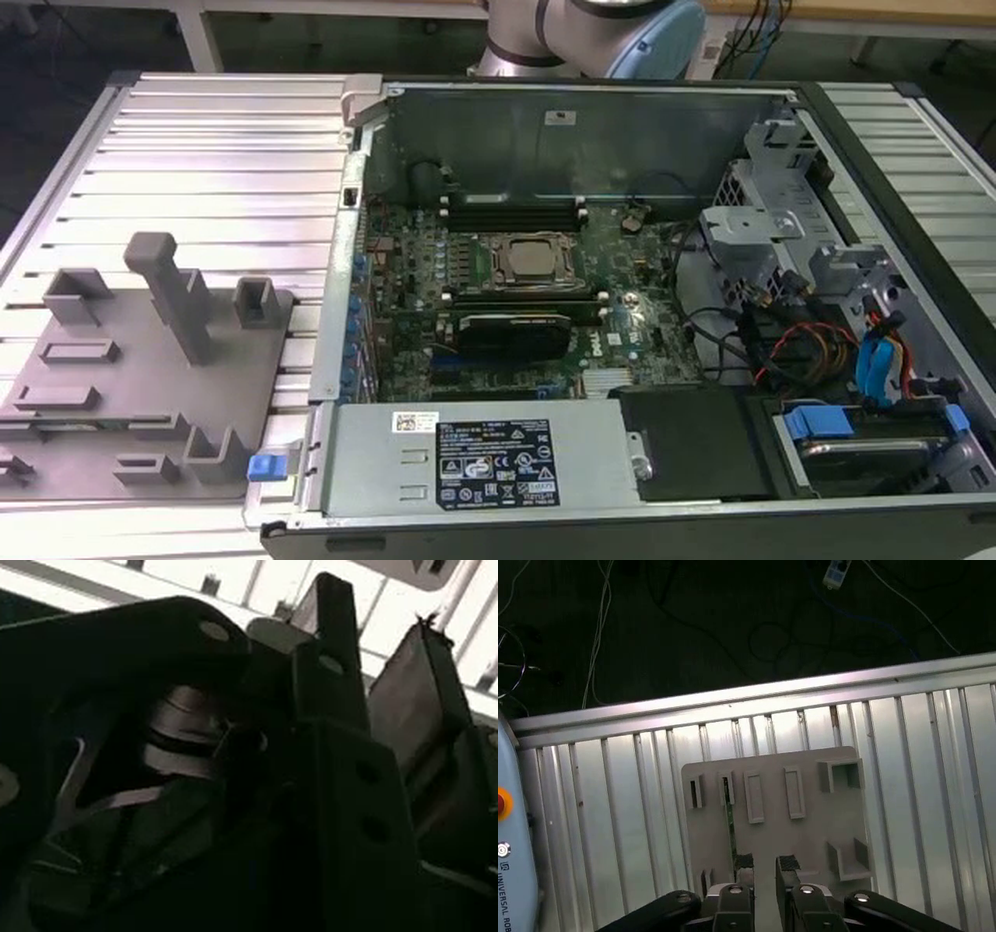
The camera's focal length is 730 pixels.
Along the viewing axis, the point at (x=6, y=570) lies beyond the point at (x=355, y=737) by 284 millimetres.
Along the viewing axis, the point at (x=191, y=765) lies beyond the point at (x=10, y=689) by 24 millimetres.
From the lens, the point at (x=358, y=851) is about 78 millimetres away.
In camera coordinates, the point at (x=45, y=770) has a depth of 77 millimetres.
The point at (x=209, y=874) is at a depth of 78 millimetres.
